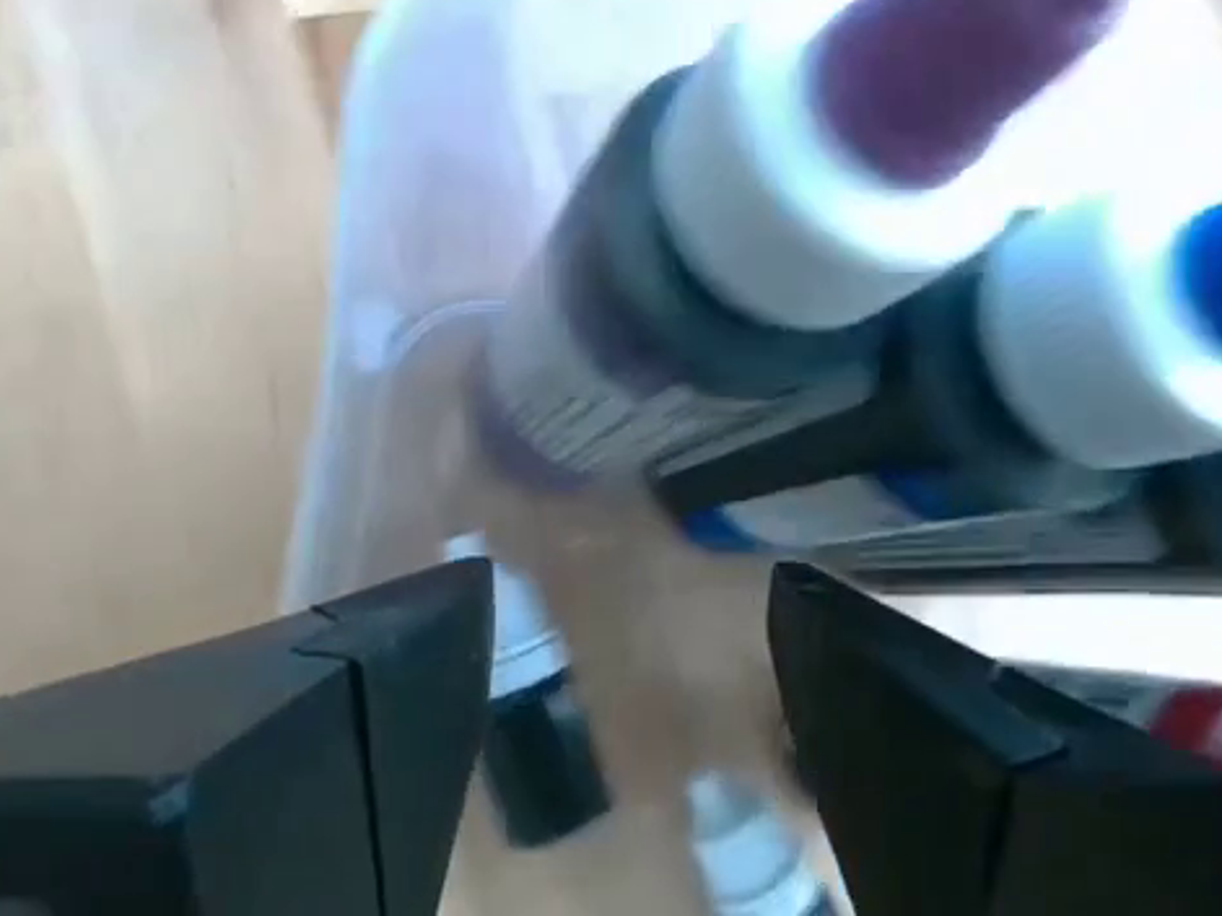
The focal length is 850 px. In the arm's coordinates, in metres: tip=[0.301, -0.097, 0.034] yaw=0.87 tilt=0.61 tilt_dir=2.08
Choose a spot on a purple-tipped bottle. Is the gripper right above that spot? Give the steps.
Purple-tipped bottle: pixel (808, 190)
Going straight down, the gripper lands at: (561, 604)
Error right in the picture ≈ -0.005 m (as if seen from straight overhead; perspective puts the point's pixel right of the landing spot)
Error up in the picture ≈ 0.027 m
Picture right, in the arm's axes = (cos(yaw), sin(yaw)) = (cos(0.87), sin(0.87)) = (0.645, 0.764)
Picture up, in the arm's axes = (-sin(yaw), cos(yaw)) = (-0.764, 0.645)
Move = error right * picture right + error up * picture up = -0.005 * (0.645, 0.764) + 0.027 * (-0.764, 0.645) = (-0.024, 0.014) m
New position = tip + move = (0.301, -0.097) + (-0.024, 0.014) = (0.277, -0.083) m
Distance to move = sqrt((-0.024)^2 + 0.014^2) = 0.028 m
Lined up (within 0.02 m)? 0.028 >= 0.02, so no
